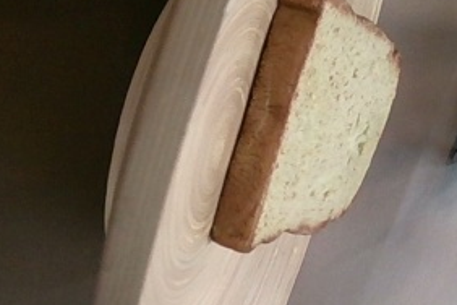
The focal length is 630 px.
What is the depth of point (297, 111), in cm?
17.8
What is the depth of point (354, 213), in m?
0.501
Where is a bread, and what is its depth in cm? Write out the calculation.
Position in the image: (324, 83)
Edge pixels: (282, 233), (348, 4)
Span in the image = √((348 - 282)² + (233 - 4)²) = 238 px
Real span ≈ 7.5 cm
Distance = focal length × real span / span in the image = 630 × 7.5 / 238 = 19.9 cm
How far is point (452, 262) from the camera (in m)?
0.892
